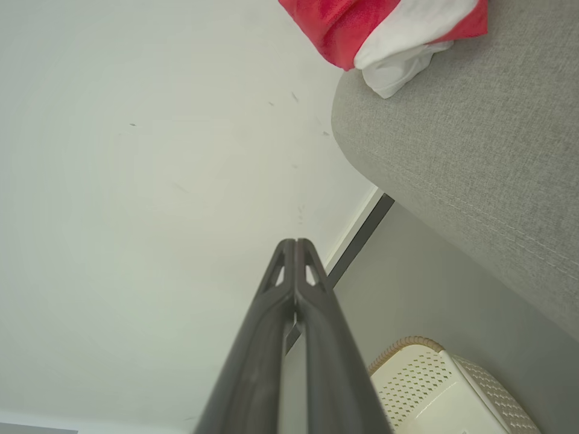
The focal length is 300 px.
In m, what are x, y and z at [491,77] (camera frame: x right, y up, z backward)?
(0.132, 0.091, -0.188)

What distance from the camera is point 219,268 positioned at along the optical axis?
2.376 feet

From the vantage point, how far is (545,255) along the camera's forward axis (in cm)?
15.1

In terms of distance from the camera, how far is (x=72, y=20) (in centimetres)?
47.6

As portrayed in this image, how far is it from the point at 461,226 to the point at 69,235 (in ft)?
2.375

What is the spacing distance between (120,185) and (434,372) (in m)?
0.663

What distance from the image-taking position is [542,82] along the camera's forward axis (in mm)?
155

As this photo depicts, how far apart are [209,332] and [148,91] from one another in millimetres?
607

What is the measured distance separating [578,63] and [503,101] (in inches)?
1.59

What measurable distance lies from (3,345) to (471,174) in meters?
1.064

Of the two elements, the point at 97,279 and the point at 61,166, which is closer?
the point at 61,166

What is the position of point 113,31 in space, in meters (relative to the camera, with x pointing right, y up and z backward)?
(-0.277, 0.293, -0.492)

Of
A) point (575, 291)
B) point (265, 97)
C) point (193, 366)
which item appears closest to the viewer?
point (575, 291)

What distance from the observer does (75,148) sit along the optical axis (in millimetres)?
561

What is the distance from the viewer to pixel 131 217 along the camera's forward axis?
2.087 feet

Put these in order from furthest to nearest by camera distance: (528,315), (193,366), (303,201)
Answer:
(193,366)
(303,201)
(528,315)

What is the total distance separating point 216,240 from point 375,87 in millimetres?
509

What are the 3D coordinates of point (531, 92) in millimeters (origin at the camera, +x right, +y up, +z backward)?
(137, 71, -160)

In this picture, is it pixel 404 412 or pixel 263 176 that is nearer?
pixel 404 412

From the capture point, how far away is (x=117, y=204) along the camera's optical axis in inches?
24.36

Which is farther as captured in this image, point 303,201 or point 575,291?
point 303,201

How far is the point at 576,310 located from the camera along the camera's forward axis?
0.470ft

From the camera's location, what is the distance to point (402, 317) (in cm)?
59.2
